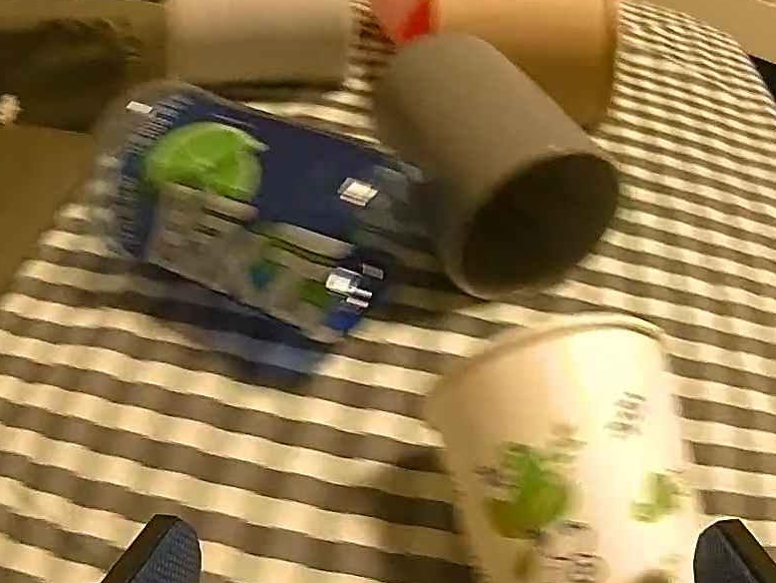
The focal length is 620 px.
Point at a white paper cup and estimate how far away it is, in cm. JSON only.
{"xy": [574, 501], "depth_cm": 12.8}
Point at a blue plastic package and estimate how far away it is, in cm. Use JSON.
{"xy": [259, 216], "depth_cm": 17.0}
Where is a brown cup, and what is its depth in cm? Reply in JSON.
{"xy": [539, 31], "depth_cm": 25.7}
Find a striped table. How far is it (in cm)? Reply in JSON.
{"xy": [289, 466], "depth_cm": 18.6}
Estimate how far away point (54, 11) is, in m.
0.548
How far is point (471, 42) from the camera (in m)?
0.234
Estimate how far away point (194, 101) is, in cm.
18.7
